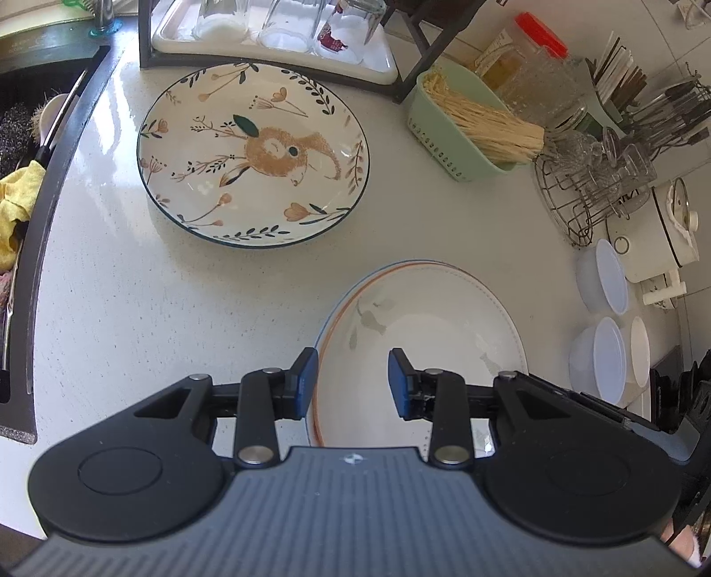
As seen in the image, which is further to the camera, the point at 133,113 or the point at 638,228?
the point at 638,228

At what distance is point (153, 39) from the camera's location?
21.5 cm

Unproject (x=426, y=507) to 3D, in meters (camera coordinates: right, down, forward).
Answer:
(0.012, 0.038, 0.045)

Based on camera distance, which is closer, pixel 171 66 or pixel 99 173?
pixel 99 173

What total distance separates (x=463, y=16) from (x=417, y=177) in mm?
174

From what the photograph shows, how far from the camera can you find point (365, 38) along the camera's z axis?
29.3 centimetres

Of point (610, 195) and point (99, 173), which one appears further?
point (610, 195)

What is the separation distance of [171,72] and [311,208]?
0.669 ft

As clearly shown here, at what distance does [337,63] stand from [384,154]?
114 mm

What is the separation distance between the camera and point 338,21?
27.7cm

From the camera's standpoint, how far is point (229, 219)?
21.9cm

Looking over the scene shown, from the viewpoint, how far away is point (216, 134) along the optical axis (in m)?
0.232

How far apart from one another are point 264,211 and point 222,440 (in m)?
0.160

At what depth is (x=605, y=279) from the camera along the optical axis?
0.426 metres

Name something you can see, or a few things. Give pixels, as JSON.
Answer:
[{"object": "glasses", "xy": [284, 22]}, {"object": "sink", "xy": [17, 132]}]

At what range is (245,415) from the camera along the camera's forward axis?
0.242 feet

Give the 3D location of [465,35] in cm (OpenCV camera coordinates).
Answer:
(17.2, -37.9, 39.4)

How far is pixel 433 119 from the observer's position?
11.17 inches
